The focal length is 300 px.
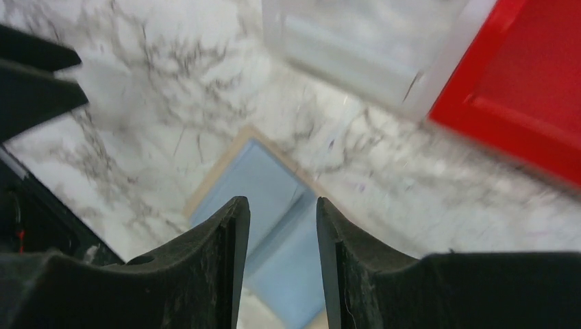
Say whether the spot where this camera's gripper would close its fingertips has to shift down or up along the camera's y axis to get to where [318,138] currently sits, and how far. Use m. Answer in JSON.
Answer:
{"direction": "up", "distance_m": 0.040}

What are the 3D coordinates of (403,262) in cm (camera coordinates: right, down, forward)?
(2.5, 2.2, 6.7)

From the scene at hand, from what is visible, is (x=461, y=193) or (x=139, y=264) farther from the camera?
(x=461, y=193)

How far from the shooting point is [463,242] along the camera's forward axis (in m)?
0.199

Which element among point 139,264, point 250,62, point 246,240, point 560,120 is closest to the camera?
point 139,264

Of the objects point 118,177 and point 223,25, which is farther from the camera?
point 118,177

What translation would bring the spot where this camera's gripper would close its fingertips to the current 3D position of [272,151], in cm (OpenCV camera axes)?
(-1.1, -3.1, 9.3)

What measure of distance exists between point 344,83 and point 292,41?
5.2 cm

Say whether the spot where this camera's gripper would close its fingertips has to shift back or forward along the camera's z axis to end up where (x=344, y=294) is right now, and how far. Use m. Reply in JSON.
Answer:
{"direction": "back", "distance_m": 0.084}

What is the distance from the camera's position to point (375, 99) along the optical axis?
0.705ft

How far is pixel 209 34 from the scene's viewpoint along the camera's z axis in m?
0.257

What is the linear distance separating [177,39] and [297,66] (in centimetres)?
12.0

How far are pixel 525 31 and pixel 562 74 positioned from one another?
1.33 inches

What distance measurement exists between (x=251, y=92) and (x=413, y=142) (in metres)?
0.133

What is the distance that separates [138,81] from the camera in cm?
28.4

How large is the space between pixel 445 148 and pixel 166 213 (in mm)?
243

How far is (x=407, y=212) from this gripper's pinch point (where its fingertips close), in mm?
107

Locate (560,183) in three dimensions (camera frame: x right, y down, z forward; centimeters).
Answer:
(16.6, 1.1, 18.1)

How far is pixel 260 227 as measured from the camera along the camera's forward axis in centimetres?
24.4

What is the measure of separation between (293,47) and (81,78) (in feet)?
0.819

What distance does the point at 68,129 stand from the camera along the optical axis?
0.317 meters

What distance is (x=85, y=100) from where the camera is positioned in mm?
153

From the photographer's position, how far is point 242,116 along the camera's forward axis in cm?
25.0

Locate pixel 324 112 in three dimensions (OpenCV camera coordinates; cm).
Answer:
(2.4, -4.1, 22.7)

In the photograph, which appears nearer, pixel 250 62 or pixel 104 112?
pixel 250 62

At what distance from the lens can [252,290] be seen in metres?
0.250

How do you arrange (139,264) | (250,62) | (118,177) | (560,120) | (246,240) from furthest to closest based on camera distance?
(118,177)
(250,62)
(560,120)
(246,240)
(139,264)
